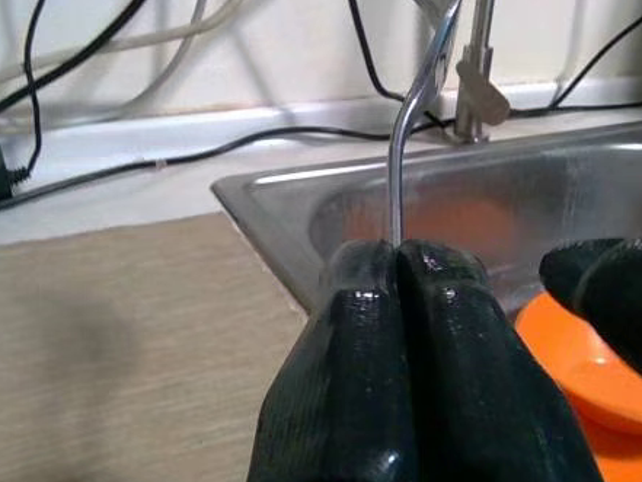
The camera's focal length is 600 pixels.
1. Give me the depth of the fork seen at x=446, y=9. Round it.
5 inches
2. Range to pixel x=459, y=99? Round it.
21 inches
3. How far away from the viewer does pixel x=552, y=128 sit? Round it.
24 inches
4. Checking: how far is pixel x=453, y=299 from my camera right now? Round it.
3 inches
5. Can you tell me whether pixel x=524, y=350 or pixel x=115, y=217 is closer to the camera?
Pixel x=524, y=350
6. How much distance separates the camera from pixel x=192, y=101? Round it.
20 inches
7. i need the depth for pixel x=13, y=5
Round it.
16 inches
